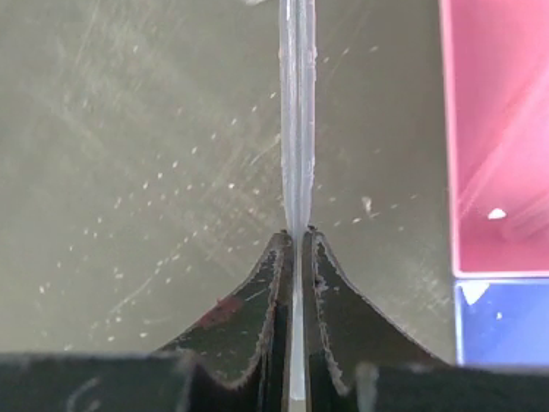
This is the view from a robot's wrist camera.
The camera sees point x=499, y=238 at a depth of 299 millimeters.
Seen from the camera, point x=157, y=81 lies at a depth of 347 millimeters.
In this image, the depth of point x=49, y=295 is roughly 386 millimeters.
From the viewpoint of this photo, point x=215, y=129 is 341 millimeters away.
The straight-line distance between point x=227, y=147 and point x=215, y=129 is 13 millimeters.
Relative to the camera, point x=347, y=24 sits at a depth of 312 millimeters.
Looking through the camera, point x=227, y=147 is about 340 millimeters away.
The z-distance from the camera to point x=79, y=292 is 380 millimeters.
